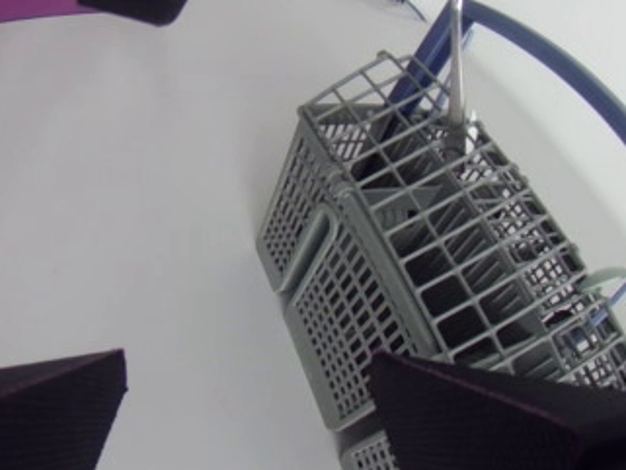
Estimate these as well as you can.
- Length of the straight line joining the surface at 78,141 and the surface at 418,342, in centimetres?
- About 30.9 cm, straight-line.
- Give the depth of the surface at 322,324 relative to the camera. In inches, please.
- Its depth is about 9.9 in.
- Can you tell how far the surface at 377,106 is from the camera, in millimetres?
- The surface at 377,106 sits about 260 mm away.
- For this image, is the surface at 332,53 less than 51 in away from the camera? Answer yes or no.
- yes
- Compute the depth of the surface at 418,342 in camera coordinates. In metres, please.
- Roughly 0.173 m.
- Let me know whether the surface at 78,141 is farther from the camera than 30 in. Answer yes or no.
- no
